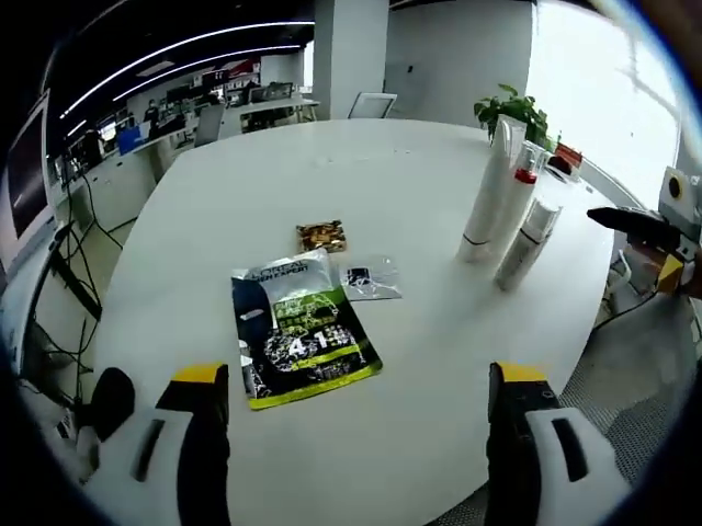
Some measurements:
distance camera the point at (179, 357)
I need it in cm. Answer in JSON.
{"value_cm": 16.7}

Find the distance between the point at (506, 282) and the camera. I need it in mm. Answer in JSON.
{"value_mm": 237}

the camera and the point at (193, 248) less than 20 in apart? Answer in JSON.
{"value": true}

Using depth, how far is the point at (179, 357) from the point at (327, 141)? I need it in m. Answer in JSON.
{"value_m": 0.676}

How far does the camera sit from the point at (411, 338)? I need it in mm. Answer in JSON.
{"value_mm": 205}

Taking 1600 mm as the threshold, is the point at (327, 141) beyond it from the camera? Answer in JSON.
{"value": false}

